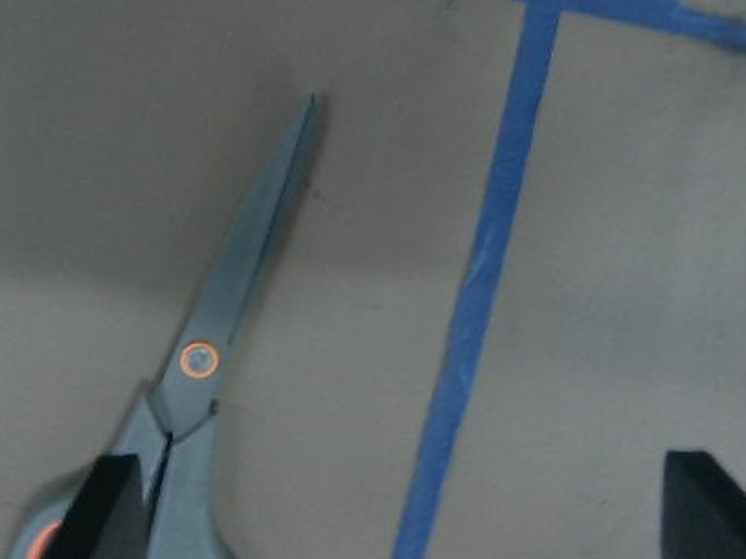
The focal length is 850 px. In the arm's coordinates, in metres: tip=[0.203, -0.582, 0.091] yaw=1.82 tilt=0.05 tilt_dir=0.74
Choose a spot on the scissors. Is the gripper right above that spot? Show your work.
Scissors: at (118, 537)
Going straight down, the gripper lands at: (365, 320)
Gap right in the picture ≈ -0.046 m
Gap up in the picture ≈ 0.006 m, after correcting for the viewing angle (in raw pixels, the point is below the landing spot)
Picture right, in the arm's axes = (cos(yaw), sin(yaw)) = (cos(1.82), sin(1.82)) = (-0.247, 0.969)
Picture up, in the arm's axes = (-sin(yaw), cos(yaw)) = (-0.969, -0.247)
Move = gap right × picture right + gap up × picture up = -0.046 × (-0.247, 0.969) + 0.006 × (-0.969, -0.247) = (0.006, -0.046) m
New position = tip + move = (0.203, -0.582) + (0.006, -0.046) = (0.209, -0.628) m
Distance to move = √(0.006² + (-0.046)²) = 0.046 m
Lined up (within 0.02 m)? 0.046 ≥ 0.02, so no
